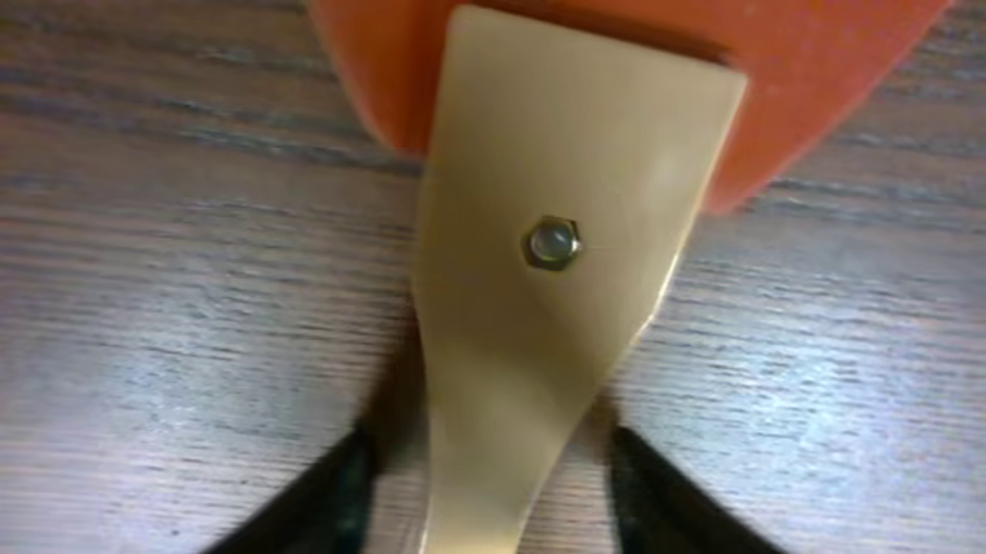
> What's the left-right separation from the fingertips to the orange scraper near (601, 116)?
Close to 13 mm to the right.
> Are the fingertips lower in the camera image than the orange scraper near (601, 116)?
Yes.
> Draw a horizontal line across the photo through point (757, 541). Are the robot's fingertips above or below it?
The robot's fingertips appear above point (757, 541) in the photo.
